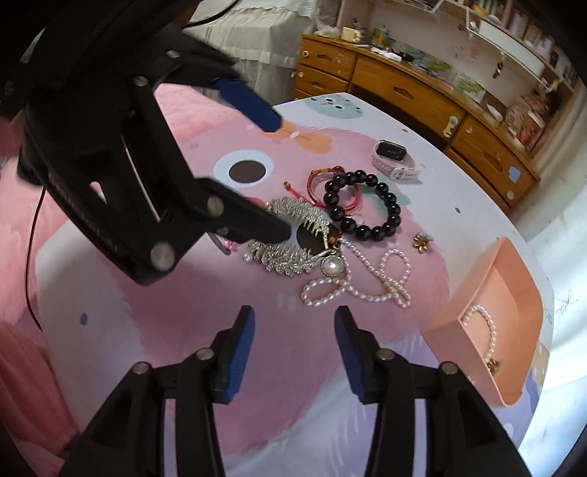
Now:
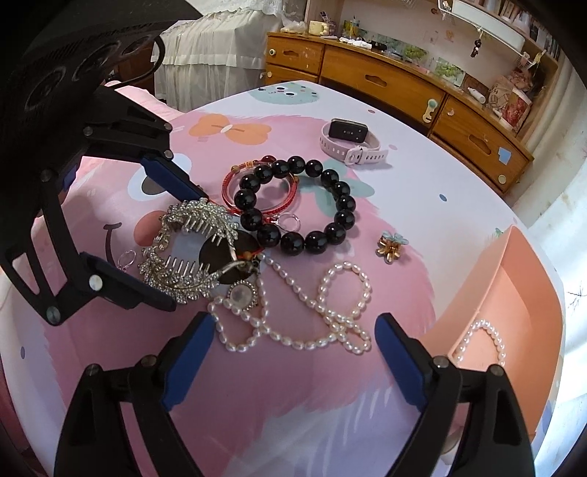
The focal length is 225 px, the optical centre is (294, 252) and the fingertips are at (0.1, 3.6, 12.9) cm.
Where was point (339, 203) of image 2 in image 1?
[390, 208]
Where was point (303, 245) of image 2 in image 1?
[370, 235]
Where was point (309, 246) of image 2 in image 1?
[373, 235]
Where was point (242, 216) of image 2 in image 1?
[330, 211]
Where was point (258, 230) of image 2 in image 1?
[342, 222]
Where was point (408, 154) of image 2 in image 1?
[434, 174]
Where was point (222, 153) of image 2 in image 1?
[296, 157]
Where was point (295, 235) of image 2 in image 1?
[366, 227]
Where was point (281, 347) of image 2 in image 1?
[357, 300]
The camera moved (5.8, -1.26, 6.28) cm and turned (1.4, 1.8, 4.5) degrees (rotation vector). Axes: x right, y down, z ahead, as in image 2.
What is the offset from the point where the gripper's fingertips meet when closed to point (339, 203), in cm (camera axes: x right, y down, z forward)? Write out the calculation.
In image 1: (390, 208)
Lens distortion: too large to triangulate
Estimated depth ≈ 16.3 cm
Right of the camera ≈ 3.4 cm
Down from the camera ≈ -3.7 cm
From the fingertips = (right, down, depth) - fingertips = (3.4, -3.7, 16.3) - (0.1, 3.6, 12.9) = (3.3, -7.3, 3.4) cm
Between the fingers? no
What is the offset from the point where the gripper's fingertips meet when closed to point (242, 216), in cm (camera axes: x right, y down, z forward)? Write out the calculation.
In image 1: (330, 211)
Lens distortion: small
Without the rotation = (330, 211) rotated by (-1.4, -1.8, -4.5) degrees = (320, 214)
Shift in x = 320 - 242 = 78 px
Pixels from centre = 320 - 294 = 26 px
Depth = (focal length * move right - pixels from centre * move ahead) / shift = (225 * 5.8 - 26 * 6.28) / 78 = (1305 - 163.28) / 78 = 1141.72 / 78 = 14.6 cm
Right of the camera = (x - centre x) * depth / focal length = (242 - 294) * 14.6 / 225 = -3.4 cm
Down from the camera = (y - centre y) * depth / focal length = (216 - 252) * 14.6 / 225 = -2.3 cm
From the fingertips = (right, down, depth) - fingertips = (-3.4, -2.3, 14.6) - (0.1, 3.6, 12.9) = (-3.5, -5.9, 1.7) cm
Between the fingers? no
